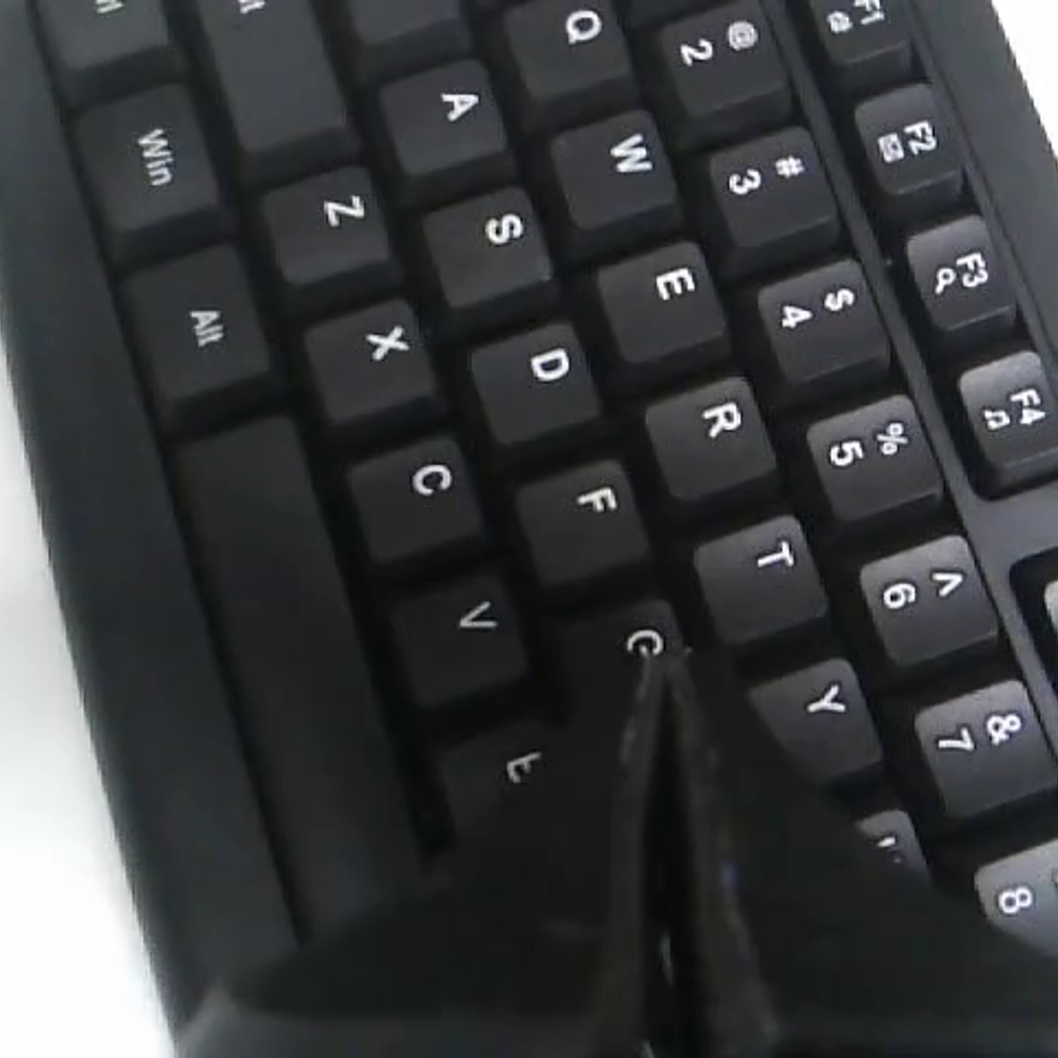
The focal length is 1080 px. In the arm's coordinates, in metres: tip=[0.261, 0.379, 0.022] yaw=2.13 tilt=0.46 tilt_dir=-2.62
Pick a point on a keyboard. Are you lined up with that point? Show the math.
Keyboard: at (483, 353)
Where the gripper would land: (657, 767)
Offset right in the image: about -0.024 m
Offset up in the image: about 0.053 m
Image right, in the arm's axes = (cos(yaw), sin(yaw)) = (cos(2.13), sin(2.13)) = (-0.531, 0.848)
Image up, in the arm's axes = (-sin(yaw), cos(yaw)) = (-0.848, -0.531)
Move = offset right * image right + offset up * image up = -0.024 * (-0.531, 0.848) + 0.053 * (-0.848, -0.531) = (-0.032, -0.048) m
Goal = tip + move = (0.261, 0.379) + (-0.032, -0.048) = (0.229, 0.331) m
Distance to move = sqrt((-0.032)^2 + (-0.048)^2) = 0.058 m
Lined up (within 0.02 m)? 0.058 >= 0.02, so no
